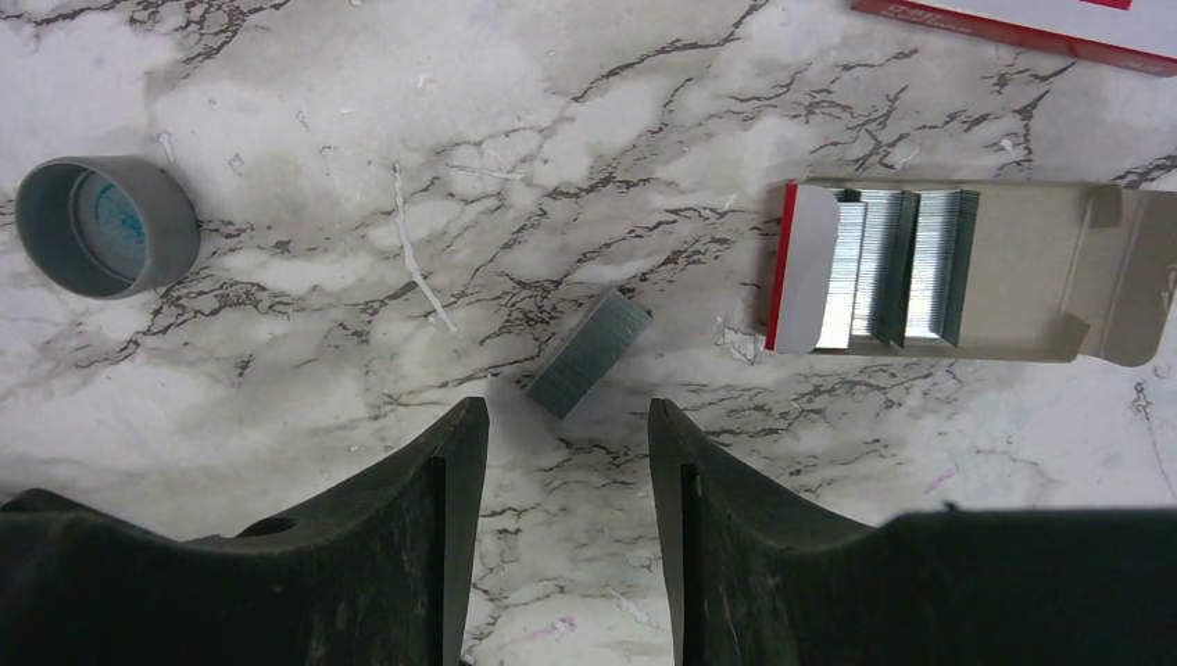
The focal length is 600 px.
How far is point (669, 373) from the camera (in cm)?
15.3
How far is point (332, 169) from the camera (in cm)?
14.3
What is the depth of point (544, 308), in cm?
15.0
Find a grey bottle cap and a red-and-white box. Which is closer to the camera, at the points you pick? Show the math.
Grey bottle cap: at (108, 232), depth: about 14.9 cm
Red-and-white box: at (1118, 33), depth: about 11.5 cm
Depths: 11.5 < 14.9
Answer: red-and-white box
